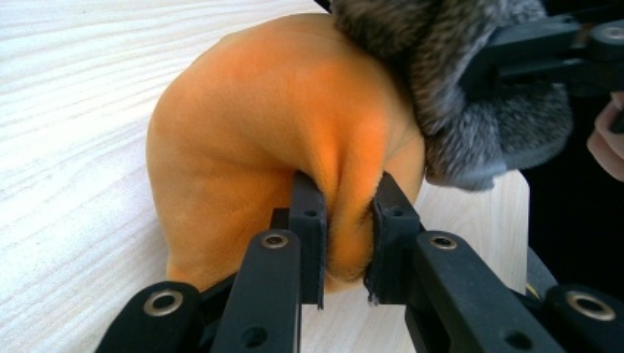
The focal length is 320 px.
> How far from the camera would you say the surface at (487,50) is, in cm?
9.5
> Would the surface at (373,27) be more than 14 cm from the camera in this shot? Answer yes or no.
No.
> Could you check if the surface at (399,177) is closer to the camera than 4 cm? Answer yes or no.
No.
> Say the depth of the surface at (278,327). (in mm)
49
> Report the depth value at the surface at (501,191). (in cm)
34.4
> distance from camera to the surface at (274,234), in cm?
7.2
